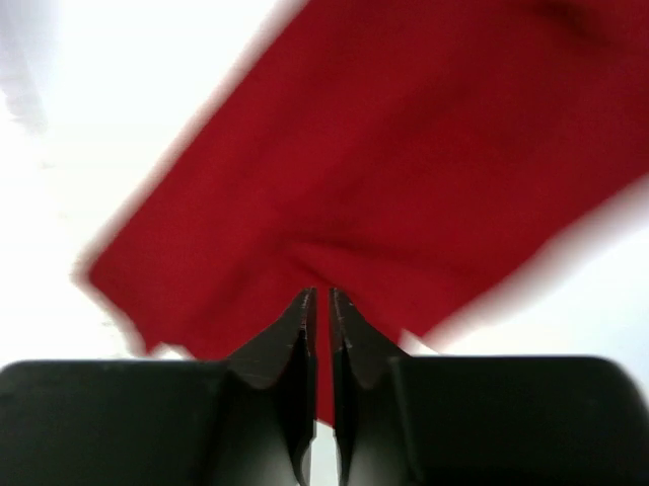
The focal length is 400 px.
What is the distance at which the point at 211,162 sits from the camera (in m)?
0.28

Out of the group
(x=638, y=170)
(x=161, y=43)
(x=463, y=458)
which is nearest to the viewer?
(x=463, y=458)

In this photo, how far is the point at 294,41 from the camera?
255 mm

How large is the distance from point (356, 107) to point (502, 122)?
0.09 metres

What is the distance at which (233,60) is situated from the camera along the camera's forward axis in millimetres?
268

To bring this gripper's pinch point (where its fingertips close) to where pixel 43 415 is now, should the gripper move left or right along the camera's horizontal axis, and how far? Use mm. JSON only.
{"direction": "left", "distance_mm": 22}

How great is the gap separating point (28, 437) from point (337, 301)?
0.327 feet

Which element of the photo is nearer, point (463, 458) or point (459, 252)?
point (463, 458)

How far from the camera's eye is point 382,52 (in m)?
0.25

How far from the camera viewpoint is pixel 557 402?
0.03 m

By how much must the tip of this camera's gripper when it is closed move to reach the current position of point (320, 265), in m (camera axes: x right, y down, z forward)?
(0.000, -0.004, 0.131)

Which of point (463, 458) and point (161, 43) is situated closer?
point (463, 458)

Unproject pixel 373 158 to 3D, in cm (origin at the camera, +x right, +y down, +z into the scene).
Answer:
(3.5, -5.4, 26.1)

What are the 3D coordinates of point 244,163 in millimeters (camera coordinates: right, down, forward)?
(-53, -54, 278)

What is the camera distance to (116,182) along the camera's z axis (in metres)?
0.30

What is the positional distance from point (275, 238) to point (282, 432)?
0.22 metres

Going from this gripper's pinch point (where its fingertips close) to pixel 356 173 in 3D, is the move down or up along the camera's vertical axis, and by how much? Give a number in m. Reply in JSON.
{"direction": "up", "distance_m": 0.066}

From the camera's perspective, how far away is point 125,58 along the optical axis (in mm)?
282

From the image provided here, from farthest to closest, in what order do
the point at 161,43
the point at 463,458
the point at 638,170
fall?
the point at 161,43, the point at 638,170, the point at 463,458

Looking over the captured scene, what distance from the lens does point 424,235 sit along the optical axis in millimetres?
267

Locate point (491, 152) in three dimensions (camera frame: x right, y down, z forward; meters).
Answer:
(0.107, -0.056, 0.249)

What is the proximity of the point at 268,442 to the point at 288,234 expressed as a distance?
0.745ft

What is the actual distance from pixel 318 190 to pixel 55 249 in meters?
0.23

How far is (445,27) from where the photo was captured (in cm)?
23.6

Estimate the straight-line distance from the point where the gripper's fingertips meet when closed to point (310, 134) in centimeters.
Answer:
14.8

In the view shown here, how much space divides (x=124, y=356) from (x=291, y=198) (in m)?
0.21

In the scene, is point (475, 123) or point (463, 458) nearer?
point (463, 458)
